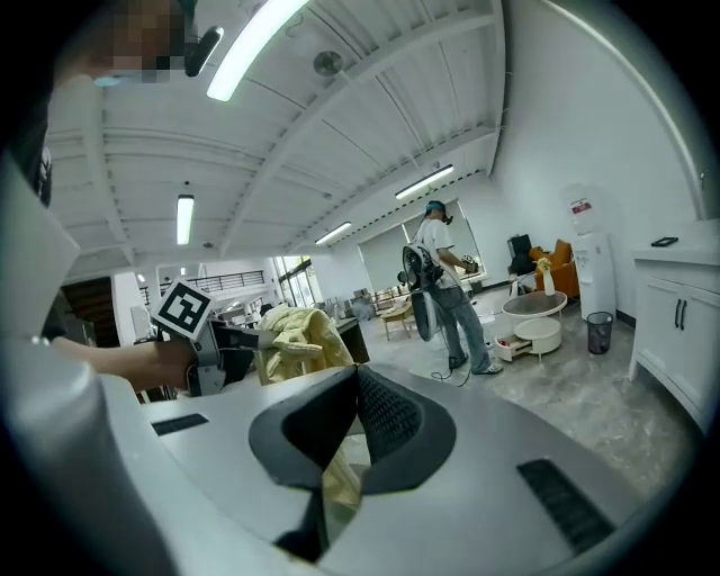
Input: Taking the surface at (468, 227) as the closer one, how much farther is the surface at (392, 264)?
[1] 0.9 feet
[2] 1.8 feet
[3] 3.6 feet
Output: [3] 3.6 feet
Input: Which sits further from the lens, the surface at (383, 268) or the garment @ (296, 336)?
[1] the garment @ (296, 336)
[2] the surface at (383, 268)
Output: [2] the surface at (383, 268)
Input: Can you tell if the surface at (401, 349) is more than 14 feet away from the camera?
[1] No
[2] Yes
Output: [1] No
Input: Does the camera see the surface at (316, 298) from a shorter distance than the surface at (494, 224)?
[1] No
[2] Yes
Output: [1] No
